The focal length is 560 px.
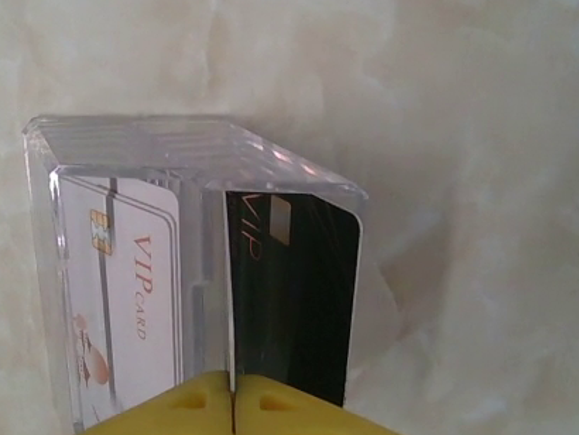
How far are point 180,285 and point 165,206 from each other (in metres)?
0.019

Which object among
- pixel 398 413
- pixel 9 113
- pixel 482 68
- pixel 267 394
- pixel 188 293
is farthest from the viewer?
pixel 398 413

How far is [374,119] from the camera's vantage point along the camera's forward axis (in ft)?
0.576

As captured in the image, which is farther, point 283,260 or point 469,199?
point 469,199

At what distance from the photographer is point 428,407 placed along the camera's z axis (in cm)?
22.2

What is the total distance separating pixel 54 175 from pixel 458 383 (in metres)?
0.165

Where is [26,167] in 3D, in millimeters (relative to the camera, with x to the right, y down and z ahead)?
(-80, -15, 160)

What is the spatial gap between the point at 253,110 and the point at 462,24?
68 mm

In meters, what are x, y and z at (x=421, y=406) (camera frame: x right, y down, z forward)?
(0.050, 0.072, 0.221)

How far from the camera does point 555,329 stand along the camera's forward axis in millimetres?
219

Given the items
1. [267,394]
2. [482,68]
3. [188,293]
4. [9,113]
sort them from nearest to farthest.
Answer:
[267,394] → [188,293] → [9,113] → [482,68]

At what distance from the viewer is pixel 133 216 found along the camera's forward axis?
0.132 m

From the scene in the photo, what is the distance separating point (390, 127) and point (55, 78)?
102mm

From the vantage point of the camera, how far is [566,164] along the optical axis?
19.4cm

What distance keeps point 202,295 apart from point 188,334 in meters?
0.011

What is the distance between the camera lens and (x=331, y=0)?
0.160 meters

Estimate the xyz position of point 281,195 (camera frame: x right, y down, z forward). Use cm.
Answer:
(-0.2, -0.5, 13.3)

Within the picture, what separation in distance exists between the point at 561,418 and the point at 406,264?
0.102 m

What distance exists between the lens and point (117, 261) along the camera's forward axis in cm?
14.0

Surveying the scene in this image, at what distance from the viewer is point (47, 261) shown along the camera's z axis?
0.172 m

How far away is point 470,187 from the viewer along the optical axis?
19.0 cm

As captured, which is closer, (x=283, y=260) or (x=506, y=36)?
(x=283, y=260)
